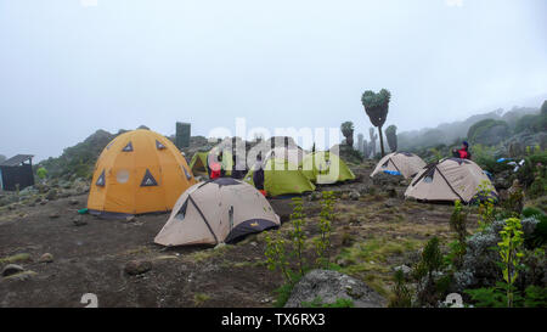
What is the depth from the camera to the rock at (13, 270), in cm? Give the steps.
Edges: (1, 274), (24, 268)
Actual size across the line of sight ≈ 42.9 cm
Size in the image = sqrt((24 - 1)^2 + (274 - 268)^2) = 24 px
Focal length ≈ 320 px
Distance from the camera = focal length * actual size / size in the image = 320 * 42.9 / 24 = 572.0 cm
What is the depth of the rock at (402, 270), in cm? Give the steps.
Edges: (394, 267), (410, 275)
Actual size across the line of sight ≈ 28.2 cm
Size in the image = sqrt((410 - 394)^2 + (275 - 267)^2) = 18 px
Distance from the camera = focal length * actual size / size in the image = 320 * 28.2 / 18 = 501.3 cm
